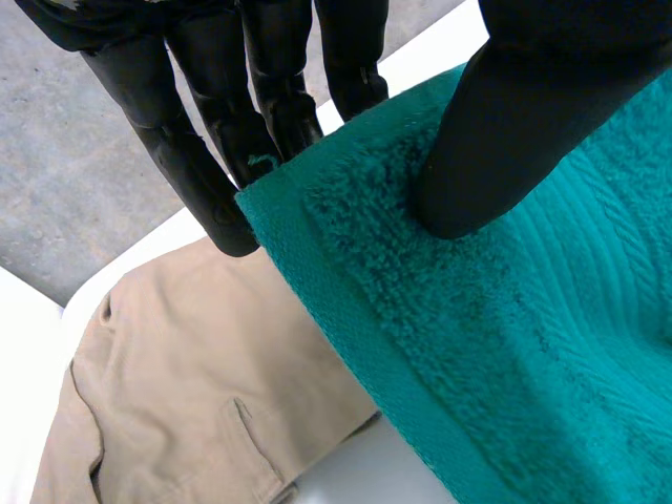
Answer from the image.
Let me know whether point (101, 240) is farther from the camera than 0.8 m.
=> No
